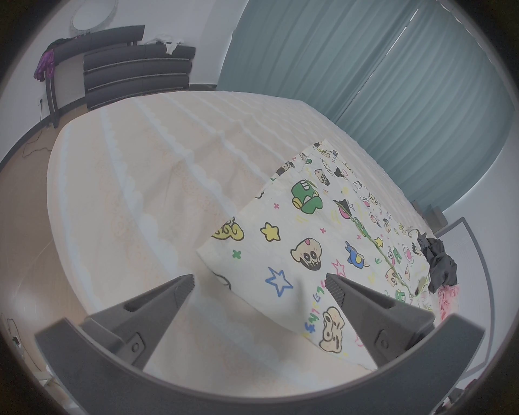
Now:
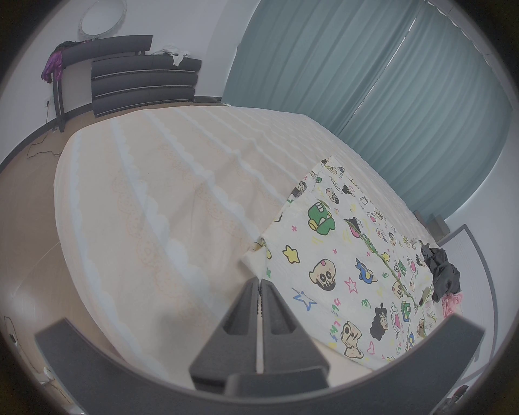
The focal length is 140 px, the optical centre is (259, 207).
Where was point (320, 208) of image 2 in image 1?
[305, 186]
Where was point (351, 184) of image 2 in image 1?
[344, 167]
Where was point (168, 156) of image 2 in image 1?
[150, 138]
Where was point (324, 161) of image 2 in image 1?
[317, 144]
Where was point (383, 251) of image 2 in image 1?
[376, 236]
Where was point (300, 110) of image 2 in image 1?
[297, 97]
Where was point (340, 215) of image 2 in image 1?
[329, 196]
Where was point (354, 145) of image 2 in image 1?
[352, 133]
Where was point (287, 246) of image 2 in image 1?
[267, 224]
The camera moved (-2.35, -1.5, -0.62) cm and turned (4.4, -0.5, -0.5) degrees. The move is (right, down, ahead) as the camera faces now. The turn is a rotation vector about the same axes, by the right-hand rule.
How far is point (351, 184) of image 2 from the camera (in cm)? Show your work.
Same point in image 1: (344, 167)
Lens distortion: too large to triangulate
Depth ≈ 37.5 cm
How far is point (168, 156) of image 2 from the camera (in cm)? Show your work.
Same point in image 1: (150, 138)
Lens distortion: too large to triangulate
Depth ≈ 16.9 cm
